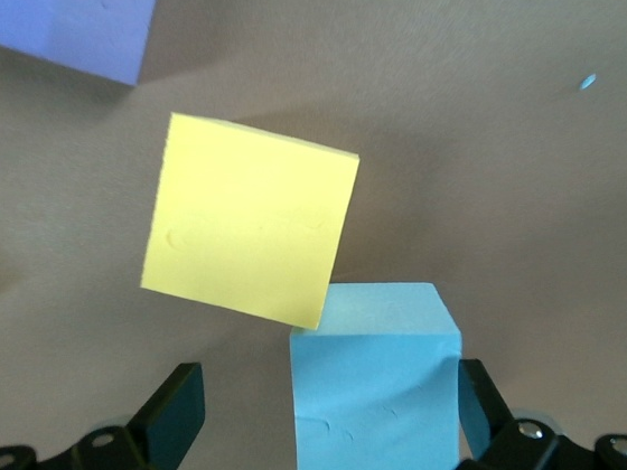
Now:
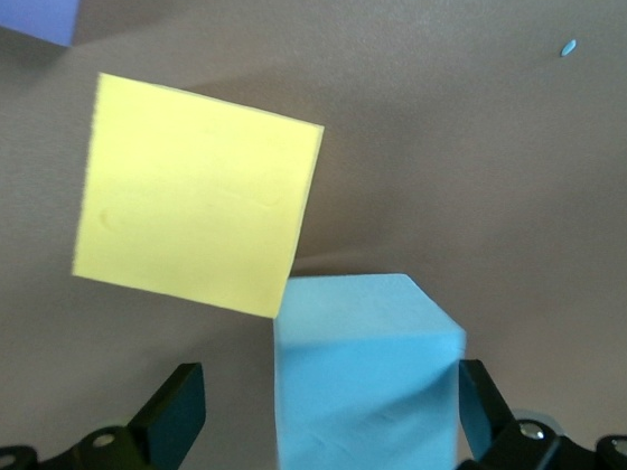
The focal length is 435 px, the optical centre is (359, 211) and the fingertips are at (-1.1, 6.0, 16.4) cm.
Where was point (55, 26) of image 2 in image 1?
[127, 69]
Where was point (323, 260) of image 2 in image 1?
[356, 270]
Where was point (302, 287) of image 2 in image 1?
[331, 291]
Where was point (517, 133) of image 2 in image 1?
[539, 161]
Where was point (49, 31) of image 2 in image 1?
[123, 74]
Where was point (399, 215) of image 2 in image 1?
[426, 233]
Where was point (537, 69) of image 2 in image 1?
[558, 102]
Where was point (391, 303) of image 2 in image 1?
[404, 307]
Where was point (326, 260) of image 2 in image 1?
[359, 270]
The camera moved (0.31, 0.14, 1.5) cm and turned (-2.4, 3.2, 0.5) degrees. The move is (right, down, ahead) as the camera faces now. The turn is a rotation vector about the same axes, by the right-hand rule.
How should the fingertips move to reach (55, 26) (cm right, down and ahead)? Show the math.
In image 1: (127, 69)
Lens distortion: small
With the camera's turn undone = (127, 69) rotated by (2.4, -3.2, -0.5) degrees = (90, 46)
Parallax in x = 90 - 55 = 35 px
Pixels from centre = 90 - 359 = -269 px
Depth = (focal length * move right - pixels from centre * move ahead) / parallax = (435 * 0.31 - (-269) * 1.5) / 35 = (134.85 - (-403.5)) / 35 = 538.35 / 35 = 15.4 cm
Right of the camera = (x - centre x) * depth / focal length = (55 - 359) * 15.4 / 435 = -10.8 cm
Down from the camera = (y - centre y) * depth / focal length = (26 - 211) * 15.4 / 435 = -6.5 cm
Offset = (right, down, depth) - fingertips = (-10.8, -6.5, 15.4) - (-1.1, 6.0, 16.4) = (-9.7, -12.5, -1.0) cm
If I closed now, would that point be between the fingertips? no
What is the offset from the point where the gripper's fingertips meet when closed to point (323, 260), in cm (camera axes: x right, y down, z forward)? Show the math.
In image 1: (356, 270)
Lens distortion: small
With the camera's turn undone = (356, 270) rotated by (2.4, -3.2, -0.5) degrees = (332, 252)
Parallax in x = 332 - 323 = 9 px, too small to triangulate
Estimated depth ~ 19.0 cm
Right of the camera = (x - centre x) * depth / focal length = (323 - 359) * 19.0 / 435 = -1.6 cm
Down from the camera = (y - centre y) * depth / focal length = (260 - 211) * 19.0 / 435 = 2.1 cm
Offset = (right, down, depth) - fingertips = (-1.6, 2.1, 19.0) - (-1.1, 6.0, 16.4) = (-0.5, -3.9, 2.6) cm
If I closed now, would that point be between the fingertips? no
